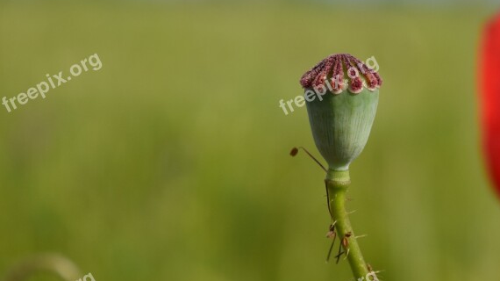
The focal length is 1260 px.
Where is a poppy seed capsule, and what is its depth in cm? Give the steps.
Pixel: (341, 107)
Opposite edges: (339, 169), (343, 54)
Span in pixels = √((343 − 339)² + (169 − 54)²) = 115 px
True span ≈ 1.7 cm
Distance from the camera = focal length × true span / span in pixels = 1260 × 1.7 / 115 = 18.6 cm
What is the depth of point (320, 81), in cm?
18.5
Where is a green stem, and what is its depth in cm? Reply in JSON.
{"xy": [354, 254], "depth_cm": 17.8}
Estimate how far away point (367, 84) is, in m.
0.187
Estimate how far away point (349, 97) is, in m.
0.186
